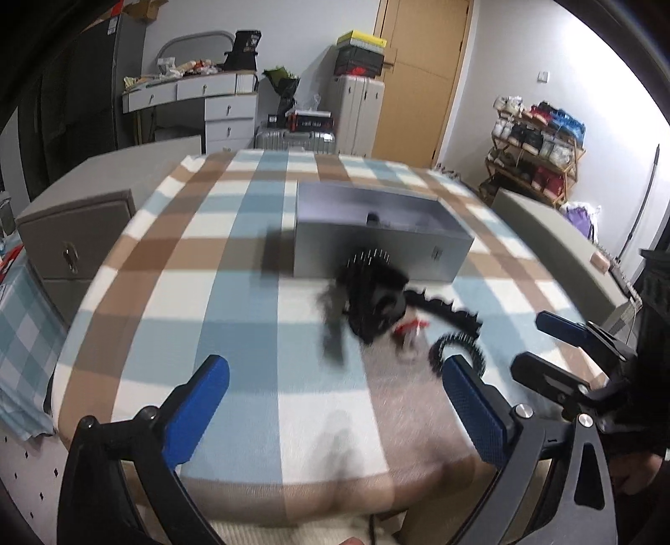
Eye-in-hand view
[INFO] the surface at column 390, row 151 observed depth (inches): 84.5
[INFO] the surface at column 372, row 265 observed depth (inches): 8.1
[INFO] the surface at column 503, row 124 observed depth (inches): 46.0
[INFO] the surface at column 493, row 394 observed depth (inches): 2.9
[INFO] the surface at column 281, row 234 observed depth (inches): 11.8
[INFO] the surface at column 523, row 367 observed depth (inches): 4.4
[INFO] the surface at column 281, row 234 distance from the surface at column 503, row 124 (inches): 69.4
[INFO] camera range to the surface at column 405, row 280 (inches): 7.9
